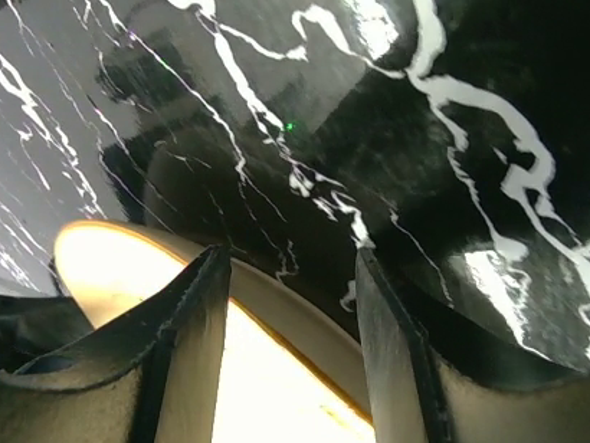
[request] Is pixel (576, 160) located more distant from the camera compared to pixel (583, 364)?
[reply] no
[request] how far away is pixel (331, 160) from the camera in this shot
Give it in cm.
[reply] Depth: 13.1 cm.
[request] What's the distance to pixel (369, 55) from the camera position, in cm?
[reply] Pixel (369, 55) sits about 10.3 cm away.
